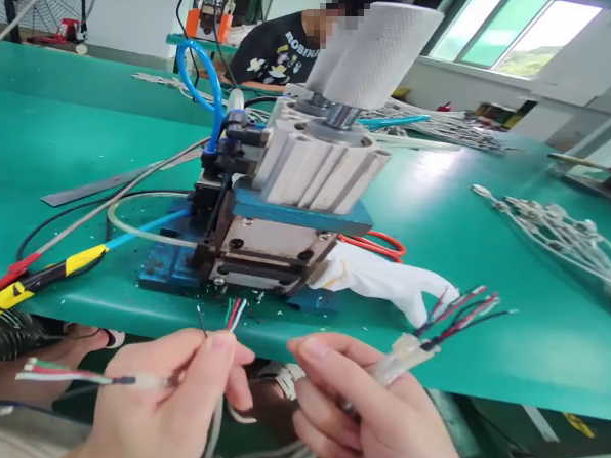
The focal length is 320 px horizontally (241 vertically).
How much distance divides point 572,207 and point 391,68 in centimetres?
107.2

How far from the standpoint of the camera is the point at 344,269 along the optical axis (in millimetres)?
268

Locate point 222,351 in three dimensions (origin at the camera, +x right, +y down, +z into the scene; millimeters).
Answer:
(-48, 93, 192)

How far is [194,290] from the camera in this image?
281mm

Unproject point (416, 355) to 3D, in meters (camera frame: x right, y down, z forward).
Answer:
(0.057, 0.093, 0.223)

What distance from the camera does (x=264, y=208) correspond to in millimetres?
183

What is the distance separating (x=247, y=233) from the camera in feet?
0.725

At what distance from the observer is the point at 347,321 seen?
326 mm

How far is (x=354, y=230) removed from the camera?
0.202 metres

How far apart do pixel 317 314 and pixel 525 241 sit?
42.6 centimetres

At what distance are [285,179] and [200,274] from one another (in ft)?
0.468

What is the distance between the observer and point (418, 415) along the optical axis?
0.206m

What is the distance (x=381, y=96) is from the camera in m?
0.159

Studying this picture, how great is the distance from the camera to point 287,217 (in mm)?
191

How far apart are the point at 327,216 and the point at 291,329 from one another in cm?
16.7

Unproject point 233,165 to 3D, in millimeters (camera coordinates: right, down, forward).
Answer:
(-42, -50, 185)
